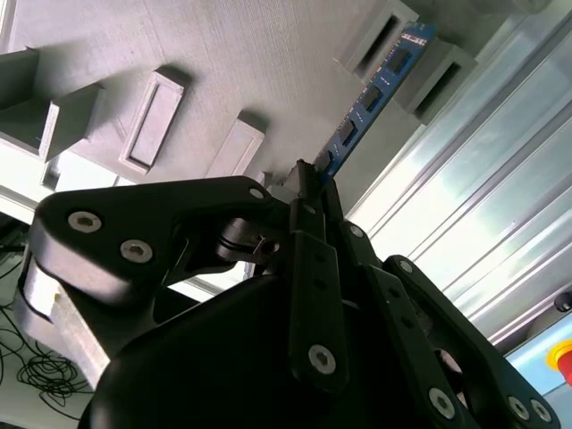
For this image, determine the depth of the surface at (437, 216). 23.6 centimeters
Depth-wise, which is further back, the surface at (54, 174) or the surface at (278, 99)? the surface at (54, 174)
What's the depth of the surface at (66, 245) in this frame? 6.8 centimeters
